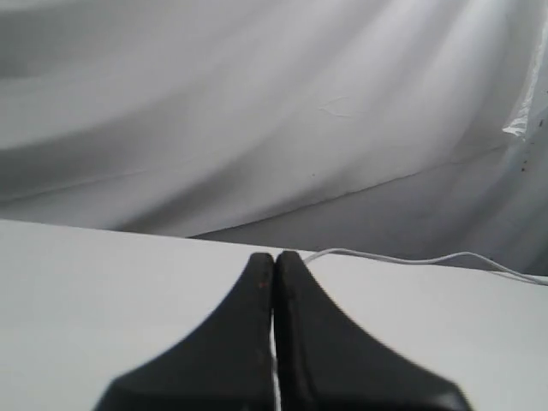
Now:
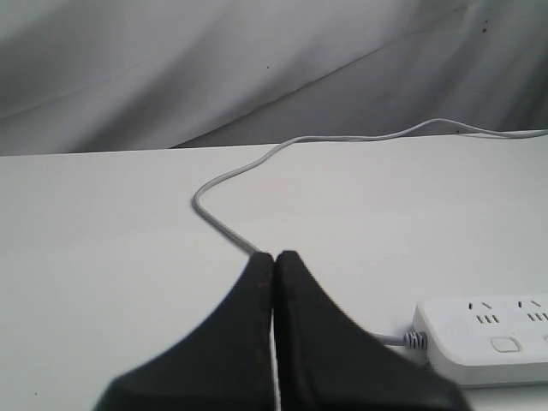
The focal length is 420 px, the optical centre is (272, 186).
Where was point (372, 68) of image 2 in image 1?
[411, 188]
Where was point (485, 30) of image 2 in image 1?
[523, 169]
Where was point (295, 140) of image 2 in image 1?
[331, 251]
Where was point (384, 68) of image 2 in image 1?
[423, 190]
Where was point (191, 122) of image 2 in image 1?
[236, 211]
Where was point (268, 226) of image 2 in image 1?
hidden
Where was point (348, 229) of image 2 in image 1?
hidden
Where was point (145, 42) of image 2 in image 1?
[210, 140]
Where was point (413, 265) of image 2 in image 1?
out of view
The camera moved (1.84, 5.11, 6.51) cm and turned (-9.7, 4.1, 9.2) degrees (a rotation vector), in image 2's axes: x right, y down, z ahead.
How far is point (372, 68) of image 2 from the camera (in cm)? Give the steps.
In image 1: (411, 188)
Lens distortion: small
With the camera's turn undone = (411, 188) rotated by (9.7, -4.1, -9.2) degrees = (373, 97)
Shift in y = 97 - 68 = 29 px
Pixels from centre = 97 - 186 = -89 px
Depth = (focal length * move down - pixels from centre * move ahead) / shift = (420 * 5.11 - (-89) * 6.51) / 29 = (2146.2 - (-579.39)) / 29 = 2725.59 / 29 = 94.0 cm
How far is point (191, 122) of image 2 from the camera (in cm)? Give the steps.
In image 1: (236, 211)
Lens distortion: small
With the camera's turn undone = (236, 211) rotated by (9.7, -4.1, -9.2) degrees = (204, 148)
Shift in y = 148 - 122 = 26 px
Pixels from centre = 148 - 186 = -38 px
Depth = (focal length * move down - pixels from centre * move ahead) / shift = (420 * 5.11 - (-38) * 6.51) / 26 = (2146.2 - (-247.38)) / 26 = 2393.58 / 26 = 92.1 cm
